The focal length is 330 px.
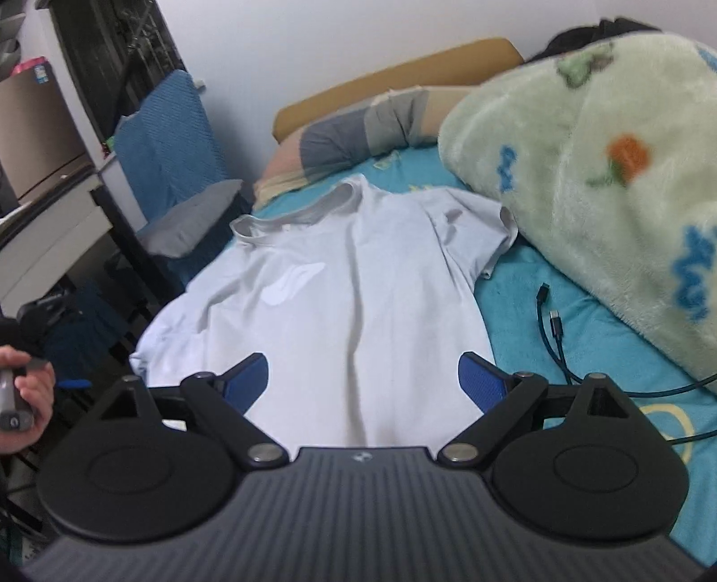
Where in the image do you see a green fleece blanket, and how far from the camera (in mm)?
[605,179], 208 mm

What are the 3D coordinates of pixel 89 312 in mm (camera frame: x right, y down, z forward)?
(-1039, 148, 939)

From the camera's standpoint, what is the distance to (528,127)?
0.29 metres

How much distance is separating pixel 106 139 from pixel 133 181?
484mm

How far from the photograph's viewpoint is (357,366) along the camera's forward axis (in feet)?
0.86

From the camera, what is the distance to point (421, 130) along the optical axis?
67.0 cm

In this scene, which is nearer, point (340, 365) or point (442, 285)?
point (340, 365)

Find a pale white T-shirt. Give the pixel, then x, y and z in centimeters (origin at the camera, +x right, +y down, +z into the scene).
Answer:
[350, 287], at (-1.3, 1.4, 35.4)

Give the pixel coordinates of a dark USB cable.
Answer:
(556, 331)

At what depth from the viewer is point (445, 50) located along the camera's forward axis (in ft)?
2.84

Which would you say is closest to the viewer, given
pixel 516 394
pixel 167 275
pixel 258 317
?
pixel 516 394

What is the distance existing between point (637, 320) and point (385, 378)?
215 mm

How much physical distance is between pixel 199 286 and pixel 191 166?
0.84m

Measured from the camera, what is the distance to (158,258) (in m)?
0.89

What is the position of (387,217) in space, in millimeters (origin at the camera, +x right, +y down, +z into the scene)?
(35, -77, 450)

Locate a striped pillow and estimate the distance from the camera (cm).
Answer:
(359, 130), 71.5 cm

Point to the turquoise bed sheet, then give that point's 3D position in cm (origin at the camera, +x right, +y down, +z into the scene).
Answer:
[583, 331], at (19.5, 5.1, 24.2)

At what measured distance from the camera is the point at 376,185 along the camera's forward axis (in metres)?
0.61

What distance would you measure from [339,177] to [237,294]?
1.316ft

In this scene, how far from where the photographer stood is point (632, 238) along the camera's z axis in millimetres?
191

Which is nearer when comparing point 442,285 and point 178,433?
point 178,433

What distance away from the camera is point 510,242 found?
1.132ft
